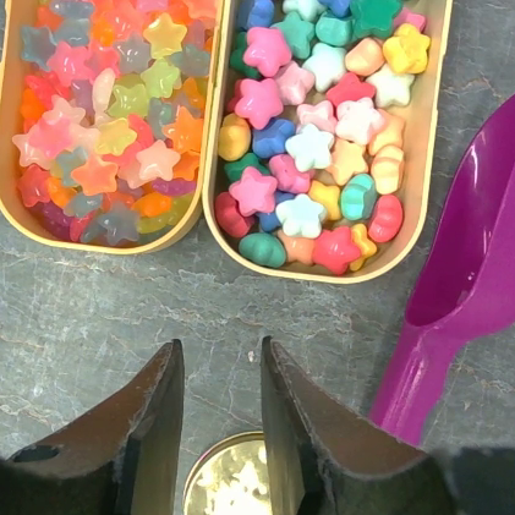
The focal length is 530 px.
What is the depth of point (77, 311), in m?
0.290
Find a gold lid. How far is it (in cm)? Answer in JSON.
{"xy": [237, 511], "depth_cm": 27.9}
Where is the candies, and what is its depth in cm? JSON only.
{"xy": [311, 144], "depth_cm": 25.3}
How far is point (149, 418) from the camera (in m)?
0.090
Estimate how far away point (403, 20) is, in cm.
25.3
